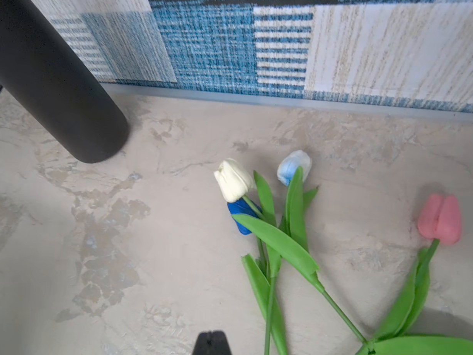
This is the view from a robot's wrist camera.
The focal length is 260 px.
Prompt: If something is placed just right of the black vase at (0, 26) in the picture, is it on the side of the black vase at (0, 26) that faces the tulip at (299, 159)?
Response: yes

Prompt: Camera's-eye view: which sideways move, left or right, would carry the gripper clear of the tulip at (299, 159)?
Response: left

